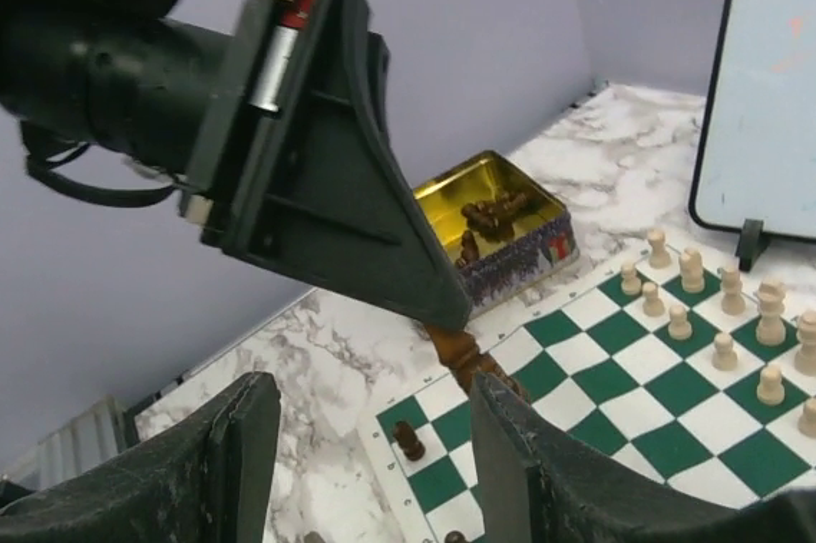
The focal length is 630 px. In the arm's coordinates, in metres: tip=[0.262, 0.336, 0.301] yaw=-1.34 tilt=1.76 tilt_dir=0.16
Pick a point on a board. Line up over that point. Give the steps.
Board: at (624, 384)
Spot straight below the gripper: below the image
Offset right in the image ~ 0.085 m
Offset up in the image ~ 0.218 m
Image right, in the arm's axes = (cos(yaw), sin(yaw)) = (cos(-1.34), sin(-1.34)) = (0.229, -0.973)
Image up, in the arm's axes = (-sin(yaw), cos(yaw)) = (0.973, 0.229)
Move = offset right * image right + offset up * image up = 0.085 * (0.229, -0.973) + 0.218 * (0.973, 0.229) = (0.232, -0.033) m
Goal = tip + move = (0.262, 0.336) + (0.232, -0.033) = (0.494, 0.303) m
Distance to move = sqrt(0.232**2 + (-0.033)**2) = 0.234 m
Lined up to begin with (within 0.02 m)? 0.234 >= 0.02, so no
